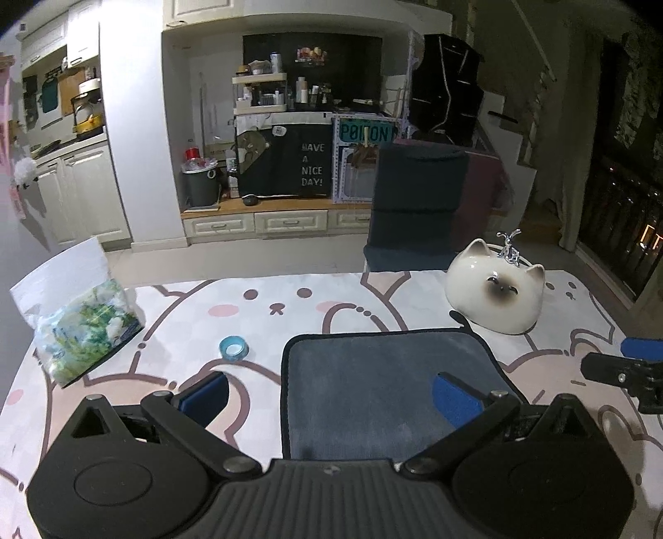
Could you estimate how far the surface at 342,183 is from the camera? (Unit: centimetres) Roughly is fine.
191
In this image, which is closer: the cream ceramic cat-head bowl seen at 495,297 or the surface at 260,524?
surface at 260,524
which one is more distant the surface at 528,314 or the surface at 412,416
surface at 528,314
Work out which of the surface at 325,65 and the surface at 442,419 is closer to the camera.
surface at 442,419
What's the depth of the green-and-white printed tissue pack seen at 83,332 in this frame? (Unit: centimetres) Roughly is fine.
34
